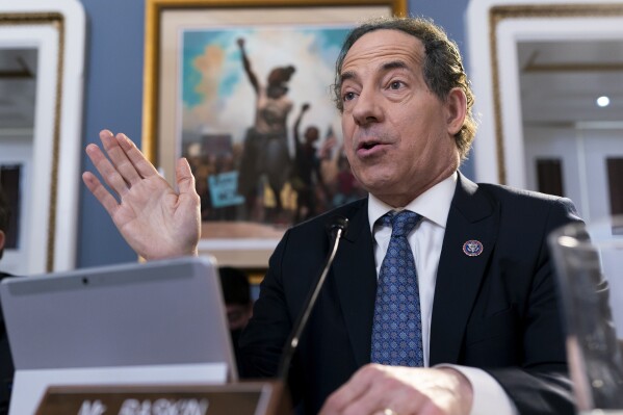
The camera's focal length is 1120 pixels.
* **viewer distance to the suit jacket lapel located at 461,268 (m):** 1.43
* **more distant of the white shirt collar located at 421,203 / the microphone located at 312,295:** white shirt collar
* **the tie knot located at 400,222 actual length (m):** 0.05
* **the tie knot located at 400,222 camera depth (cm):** 152
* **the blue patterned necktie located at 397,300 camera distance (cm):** 144
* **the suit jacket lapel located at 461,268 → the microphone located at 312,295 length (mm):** 336
